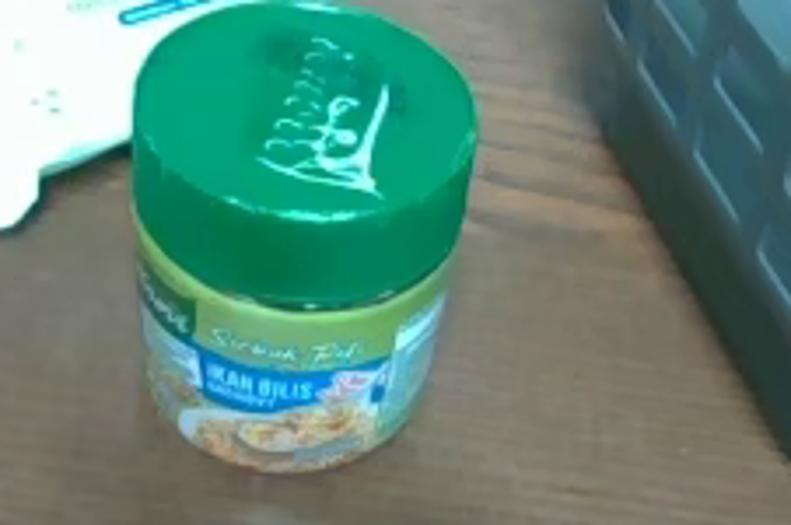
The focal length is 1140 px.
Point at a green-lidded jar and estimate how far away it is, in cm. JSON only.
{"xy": [302, 103], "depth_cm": 21.4}
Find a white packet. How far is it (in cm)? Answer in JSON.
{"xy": [29, 33], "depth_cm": 28.8}
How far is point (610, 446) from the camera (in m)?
0.28
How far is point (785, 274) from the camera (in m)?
0.27
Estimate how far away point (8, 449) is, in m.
0.25
